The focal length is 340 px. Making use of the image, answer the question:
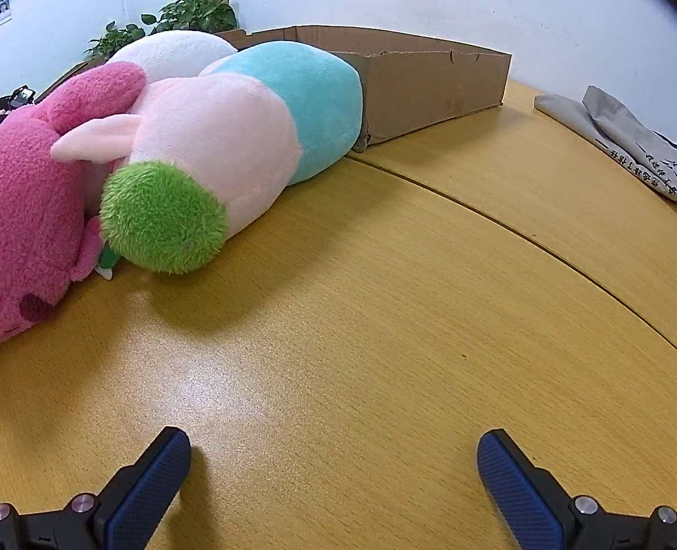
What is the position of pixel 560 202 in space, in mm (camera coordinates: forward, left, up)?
(235, -183, 67)

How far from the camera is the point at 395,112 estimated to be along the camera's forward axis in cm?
25.3

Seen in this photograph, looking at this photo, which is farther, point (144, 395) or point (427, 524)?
point (144, 395)

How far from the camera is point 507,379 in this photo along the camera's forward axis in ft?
0.423

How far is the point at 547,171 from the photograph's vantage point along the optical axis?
27.4cm

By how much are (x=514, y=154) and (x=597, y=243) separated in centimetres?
12.9

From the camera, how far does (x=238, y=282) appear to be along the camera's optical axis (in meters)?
0.163

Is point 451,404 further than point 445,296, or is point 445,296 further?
point 445,296

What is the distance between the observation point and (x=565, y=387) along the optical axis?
0.409ft

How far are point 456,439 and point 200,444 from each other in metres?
0.097

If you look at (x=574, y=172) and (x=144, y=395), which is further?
(x=574, y=172)

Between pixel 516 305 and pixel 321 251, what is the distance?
0.347 feet

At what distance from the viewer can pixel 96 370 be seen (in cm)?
12.5

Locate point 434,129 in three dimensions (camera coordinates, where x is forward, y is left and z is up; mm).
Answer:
(304, -93, 146)

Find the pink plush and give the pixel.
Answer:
(1, 223)

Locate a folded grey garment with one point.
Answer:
(646,151)

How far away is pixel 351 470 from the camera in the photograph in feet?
0.342

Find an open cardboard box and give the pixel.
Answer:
(435,84)

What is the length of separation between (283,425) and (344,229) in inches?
4.47

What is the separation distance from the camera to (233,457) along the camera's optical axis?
10.5 cm
